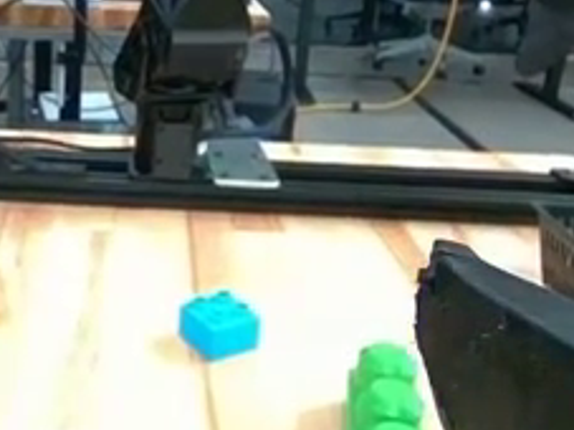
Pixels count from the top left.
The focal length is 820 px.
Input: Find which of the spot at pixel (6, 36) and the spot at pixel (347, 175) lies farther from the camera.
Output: Farther: the spot at pixel (6, 36)
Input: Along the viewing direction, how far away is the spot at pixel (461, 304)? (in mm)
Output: About 100 millimeters from the camera.
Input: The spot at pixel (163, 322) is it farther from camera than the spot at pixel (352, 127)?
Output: No.
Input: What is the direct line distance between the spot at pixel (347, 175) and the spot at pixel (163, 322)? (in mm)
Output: I get 275 millimeters.
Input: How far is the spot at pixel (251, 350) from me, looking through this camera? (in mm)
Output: Maybe 459 millimeters.
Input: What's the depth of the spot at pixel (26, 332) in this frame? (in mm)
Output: Roughly 441 millimeters from the viewpoint.
